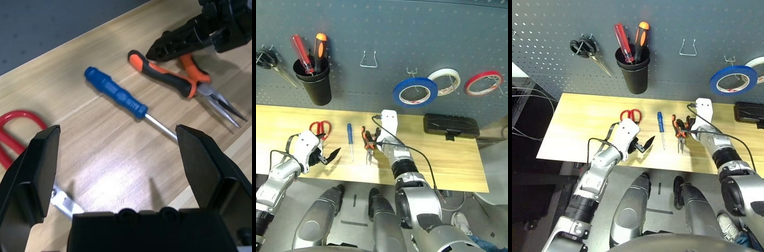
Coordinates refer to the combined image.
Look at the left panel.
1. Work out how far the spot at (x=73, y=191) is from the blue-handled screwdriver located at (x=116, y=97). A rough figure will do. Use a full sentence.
The segment joining the spot at (x=73, y=191) and the blue-handled screwdriver located at (x=116, y=97) has a length of 11 centimetres.
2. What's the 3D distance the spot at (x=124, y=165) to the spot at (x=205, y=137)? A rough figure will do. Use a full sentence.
Measured in 3D, the distance from the spot at (x=124, y=165) to the spot at (x=205, y=137) is 12 centimetres.
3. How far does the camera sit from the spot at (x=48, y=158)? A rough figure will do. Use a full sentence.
The spot at (x=48, y=158) lies at roughly 9 centimetres from the camera.
